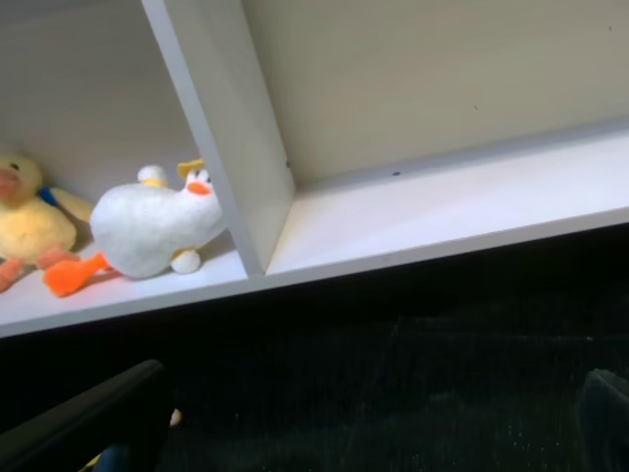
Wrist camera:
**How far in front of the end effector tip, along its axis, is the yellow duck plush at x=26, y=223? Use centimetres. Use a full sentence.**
In the gripper's forward direction, the gap from the tips to the yellow duck plush at x=26, y=223 measures 28.2 cm.

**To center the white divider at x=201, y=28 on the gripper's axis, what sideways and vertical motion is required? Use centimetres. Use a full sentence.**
The sideways and vertical offset from the gripper's axis to the white divider at x=201, y=28 is 12.2 cm left and 6.3 cm up.

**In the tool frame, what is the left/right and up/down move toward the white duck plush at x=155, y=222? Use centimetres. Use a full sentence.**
The in-plane displacement from the gripper axis to the white duck plush at x=155, y=222 amounts to 17.6 cm left and 7.2 cm down.

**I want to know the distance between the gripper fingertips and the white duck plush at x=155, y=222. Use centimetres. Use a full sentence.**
Measured at the fingertips, my distance to the white duck plush at x=155, y=222 is 29.3 cm.

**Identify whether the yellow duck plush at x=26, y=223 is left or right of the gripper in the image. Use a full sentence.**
The side of the gripper that the yellow duck plush at x=26, y=223 is on is the left.

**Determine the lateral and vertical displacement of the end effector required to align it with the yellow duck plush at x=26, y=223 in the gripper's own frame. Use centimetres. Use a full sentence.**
Aligning the claw with the yellow duck plush at x=26, y=223 in gripper coordinates takes 33.4 cm left and 10.3 cm down.

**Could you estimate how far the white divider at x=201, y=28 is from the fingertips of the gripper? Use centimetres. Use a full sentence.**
Measured from the fingertips, the white divider at x=201, y=28 is 28.2 cm away.

